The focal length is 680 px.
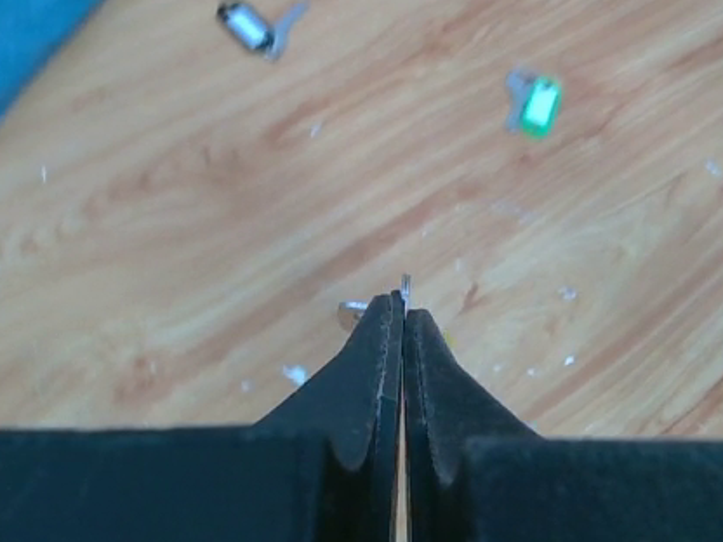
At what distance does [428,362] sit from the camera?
0.343 feet

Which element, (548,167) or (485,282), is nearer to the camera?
(485,282)

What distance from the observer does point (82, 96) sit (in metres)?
0.431

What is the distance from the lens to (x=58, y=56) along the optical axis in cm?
43.8

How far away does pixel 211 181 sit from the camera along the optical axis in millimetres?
424

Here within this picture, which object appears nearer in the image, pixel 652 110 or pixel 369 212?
pixel 369 212

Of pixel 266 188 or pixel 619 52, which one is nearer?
pixel 266 188

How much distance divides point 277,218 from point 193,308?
0.074 meters

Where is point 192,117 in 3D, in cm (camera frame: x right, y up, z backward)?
(-10.8, 9.9, -43.7)

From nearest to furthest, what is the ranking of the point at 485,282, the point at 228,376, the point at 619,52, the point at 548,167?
the point at 228,376, the point at 485,282, the point at 548,167, the point at 619,52

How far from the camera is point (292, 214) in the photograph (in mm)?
424

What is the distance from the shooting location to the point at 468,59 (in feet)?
1.569

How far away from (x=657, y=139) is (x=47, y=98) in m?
0.415

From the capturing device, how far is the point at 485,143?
0.459 metres

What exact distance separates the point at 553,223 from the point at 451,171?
0.252 ft

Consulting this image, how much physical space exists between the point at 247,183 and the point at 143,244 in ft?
0.236

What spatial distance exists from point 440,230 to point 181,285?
162 millimetres

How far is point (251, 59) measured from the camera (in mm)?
455

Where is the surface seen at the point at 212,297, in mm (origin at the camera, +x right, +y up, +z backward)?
(-86, -15, -402)

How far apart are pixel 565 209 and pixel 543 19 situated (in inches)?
6.20

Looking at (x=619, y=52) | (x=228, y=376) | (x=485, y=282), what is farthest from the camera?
(x=619, y=52)

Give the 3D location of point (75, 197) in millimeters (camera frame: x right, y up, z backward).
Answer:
(-169, 44, -411)

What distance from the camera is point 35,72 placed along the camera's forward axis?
423 millimetres
